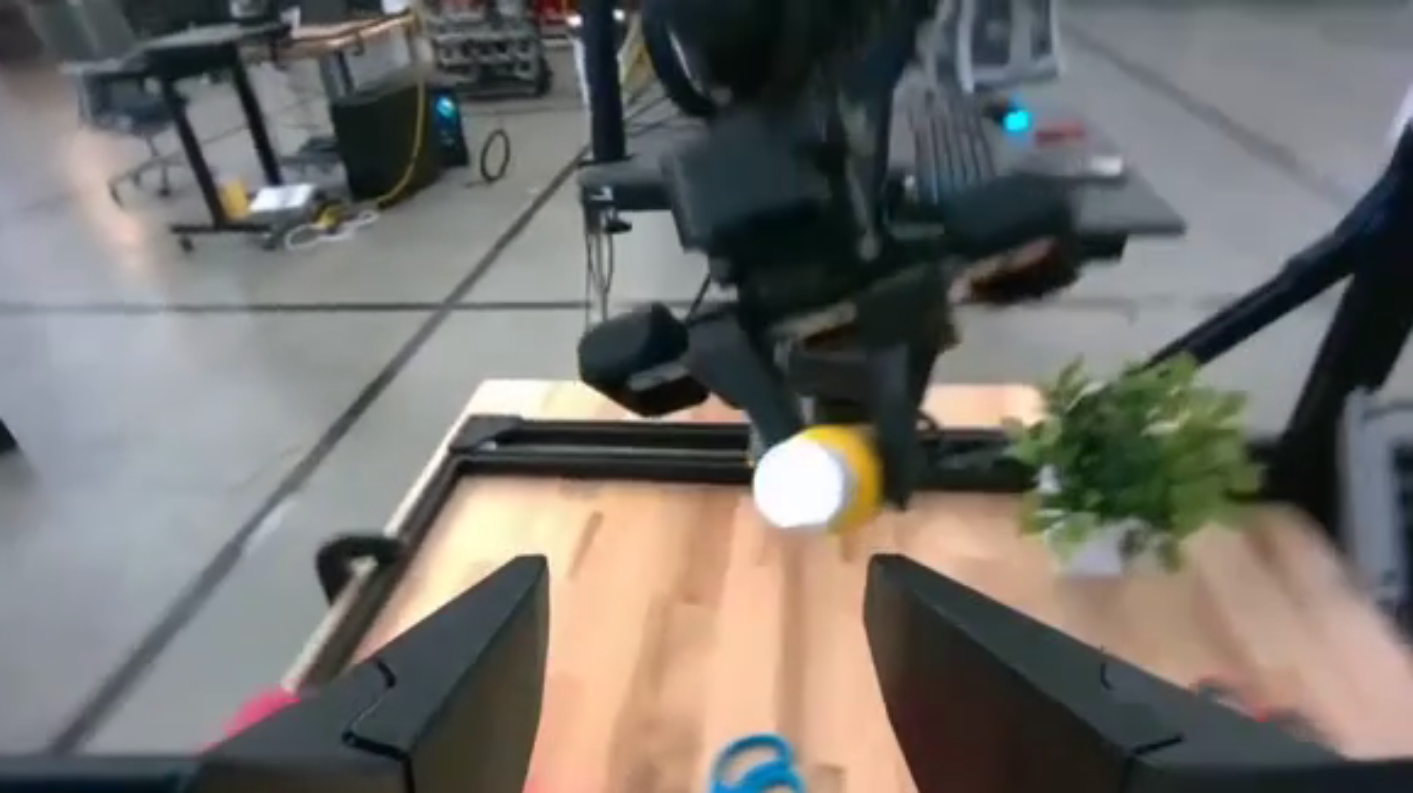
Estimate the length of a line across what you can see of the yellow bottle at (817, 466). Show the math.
Physical size ≈ 3.1 cm
Endpoints: (817, 428), (817, 528)
Size in pixels = 528 - 428 = 100 px
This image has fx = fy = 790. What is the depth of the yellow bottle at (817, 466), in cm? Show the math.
Depth = focal length × physical size / size in pixels = 790 × 3.1 / 100 = 24.5 cm
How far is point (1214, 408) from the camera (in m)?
0.513
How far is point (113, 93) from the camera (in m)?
4.716
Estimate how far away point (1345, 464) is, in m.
0.585
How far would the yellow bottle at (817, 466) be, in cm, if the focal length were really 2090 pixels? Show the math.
Depth = focal length × physical size / size in pixels = 2090 × 3.1 / 100 = 64.8 cm
